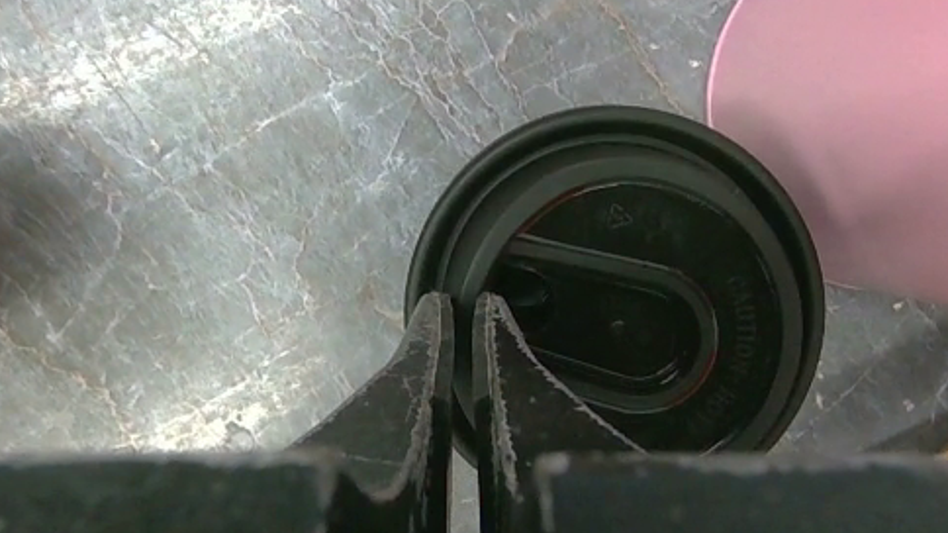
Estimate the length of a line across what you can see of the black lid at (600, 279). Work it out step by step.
Actual size ~ 8.6 cm
Edges: (407, 285), (818, 274)
Size in the image = sqrt((818 - 407)**2 + (285 - 274)**2) = 411 px
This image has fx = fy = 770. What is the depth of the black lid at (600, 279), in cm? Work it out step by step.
Depth = focal length * actual size / size in the image = 770 * 8.6 / 411 = 16.1 cm
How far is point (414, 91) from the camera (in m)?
0.208
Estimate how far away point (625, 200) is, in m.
0.155
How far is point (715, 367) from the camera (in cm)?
15.9
